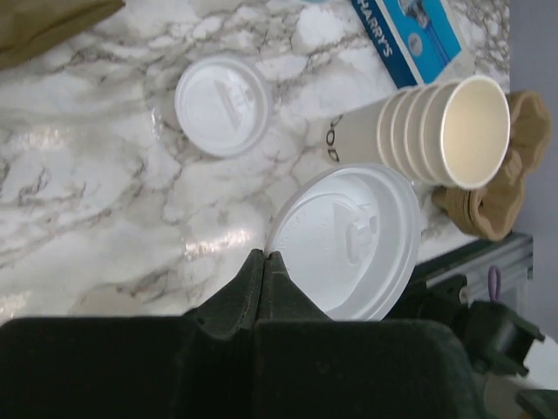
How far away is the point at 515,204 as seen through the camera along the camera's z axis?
490 millimetres

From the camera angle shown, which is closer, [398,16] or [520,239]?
[398,16]

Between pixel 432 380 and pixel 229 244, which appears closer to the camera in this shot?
pixel 432 380

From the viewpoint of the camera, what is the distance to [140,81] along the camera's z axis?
0.311 meters

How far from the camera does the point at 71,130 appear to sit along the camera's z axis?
0.290m

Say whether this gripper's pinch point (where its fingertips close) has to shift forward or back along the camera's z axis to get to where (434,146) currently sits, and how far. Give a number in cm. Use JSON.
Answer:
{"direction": "forward", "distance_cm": 11.1}

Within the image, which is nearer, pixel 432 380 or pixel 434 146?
pixel 432 380

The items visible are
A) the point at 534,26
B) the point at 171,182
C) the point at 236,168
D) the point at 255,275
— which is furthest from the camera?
the point at 534,26

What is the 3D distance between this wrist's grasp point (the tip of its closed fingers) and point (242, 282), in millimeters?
47

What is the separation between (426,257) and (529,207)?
0.922ft

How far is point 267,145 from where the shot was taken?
37.9 centimetres

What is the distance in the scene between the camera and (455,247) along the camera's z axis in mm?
563

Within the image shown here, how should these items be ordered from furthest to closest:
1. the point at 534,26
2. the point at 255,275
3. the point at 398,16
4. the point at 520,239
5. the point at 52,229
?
the point at 520,239
the point at 534,26
the point at 398,16
the point at 52,229
the point at 255,275

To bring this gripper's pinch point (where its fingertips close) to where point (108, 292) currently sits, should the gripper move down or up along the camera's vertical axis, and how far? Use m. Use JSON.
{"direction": "down", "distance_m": 0.056}

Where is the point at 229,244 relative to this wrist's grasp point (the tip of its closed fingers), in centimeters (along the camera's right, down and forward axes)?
(-5.0, 1.5, 22.3)

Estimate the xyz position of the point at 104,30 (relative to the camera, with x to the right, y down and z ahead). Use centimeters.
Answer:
(-15.3, -15.9, 29.3)

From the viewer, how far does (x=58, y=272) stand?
29.8 centimetres

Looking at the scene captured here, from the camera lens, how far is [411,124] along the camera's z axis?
0.276 metres

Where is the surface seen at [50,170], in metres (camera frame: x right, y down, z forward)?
(-0.196, -0.036, 0.286)

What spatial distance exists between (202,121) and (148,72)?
6.6 cm

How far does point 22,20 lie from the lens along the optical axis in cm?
22.3

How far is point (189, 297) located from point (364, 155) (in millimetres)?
231

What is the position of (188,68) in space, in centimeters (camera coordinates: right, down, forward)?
(-8.2, -12.8, 30.1)

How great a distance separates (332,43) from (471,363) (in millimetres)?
422

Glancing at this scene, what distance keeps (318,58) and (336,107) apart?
6.1 cm

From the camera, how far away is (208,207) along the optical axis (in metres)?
0.356

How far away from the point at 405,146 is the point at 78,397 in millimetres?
291
